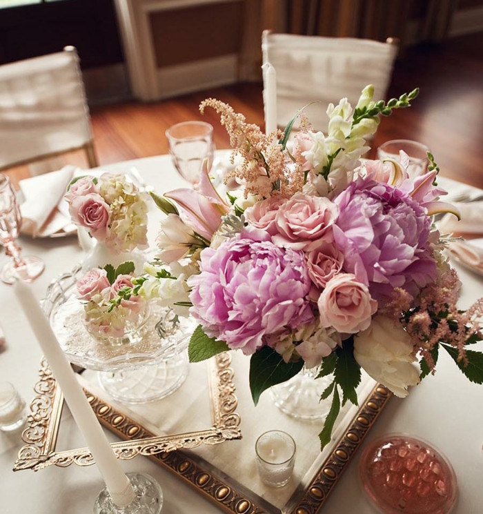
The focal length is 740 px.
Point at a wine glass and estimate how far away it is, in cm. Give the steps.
Location: (190, 147)
Opposite edges: (190, 121), (191, 183)
Span in the image = √((191 - 190)² + (183 - 121)²) = 62 px
True span ≈ 11.1 cm
Depth = focal length · true span / span in the image = 740 · 11.1 / 62 = 132.5 cm
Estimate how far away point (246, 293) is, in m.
0.820
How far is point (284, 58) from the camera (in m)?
1.811
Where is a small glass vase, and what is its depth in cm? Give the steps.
Location: (128, 332)
Opposite edges: (93, 337), (146, 323)
Span in the image = √((146 - 93)² + (337 - 323)²) = 55 px
True span ≈ 7.9 cm
Depth = focal length · true span / span in the image = 740 · 7.9 / 55 = 106.3 cm
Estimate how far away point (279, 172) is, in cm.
87.3
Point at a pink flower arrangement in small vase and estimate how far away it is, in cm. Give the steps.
Location: (109, 216)
Opposite edges: (89, 175), (127, 256)
Span in the image = √((127 - 89)² + (256 - 175)²) = 89 px
True span ≈ 12.7 cm
Depth = focal length · true span / span in the image = 740 · 12.7 / 89 = 105.6 cm
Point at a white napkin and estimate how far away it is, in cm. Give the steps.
Location: (47, 204)
Opposite edges: (41, 236), (52, 172)
Span in the image = √((52 - 41)² + (236 - 172)²) = 65 px
True span ≈ 12.2 cm
Depth = focal length · true span / span in the image = 740 · 12.2 / 65 = 138.9 cm
